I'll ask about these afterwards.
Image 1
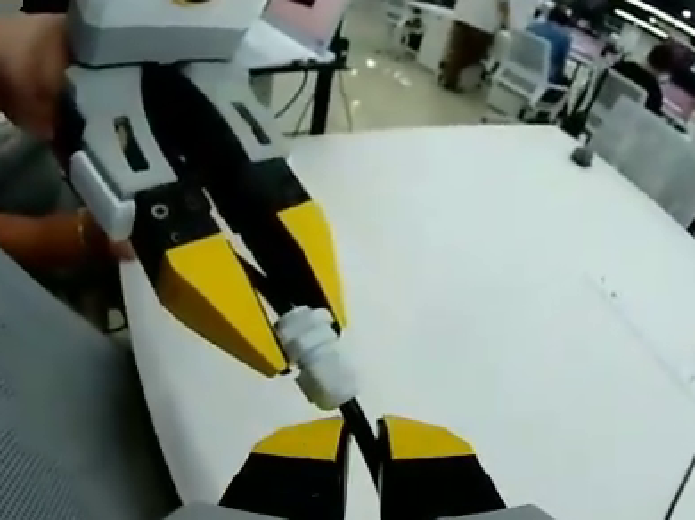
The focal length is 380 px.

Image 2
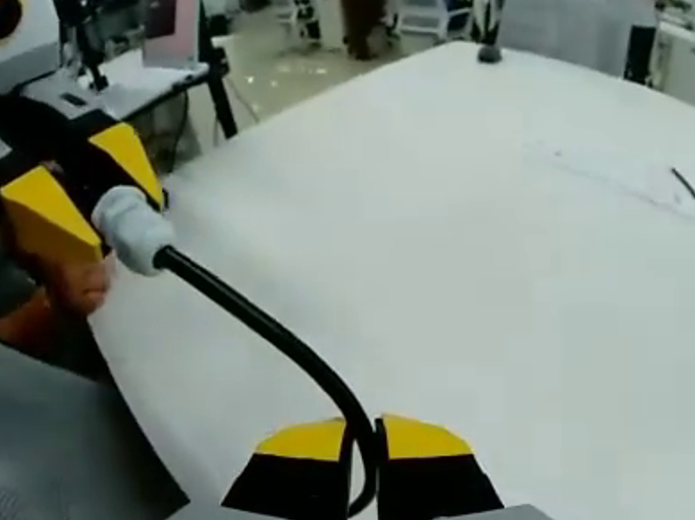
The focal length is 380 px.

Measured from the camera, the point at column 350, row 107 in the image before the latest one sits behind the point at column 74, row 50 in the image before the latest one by 248 centimeters.
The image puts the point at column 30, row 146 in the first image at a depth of 44 centimeters.
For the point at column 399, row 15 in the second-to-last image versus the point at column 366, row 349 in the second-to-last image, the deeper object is the point at column 399, row 15 in the second-to-last image.
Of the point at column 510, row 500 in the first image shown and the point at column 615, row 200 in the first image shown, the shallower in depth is the point at column 510, row 500 in the first image shown.
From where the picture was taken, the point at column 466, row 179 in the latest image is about 46 centimeters away.
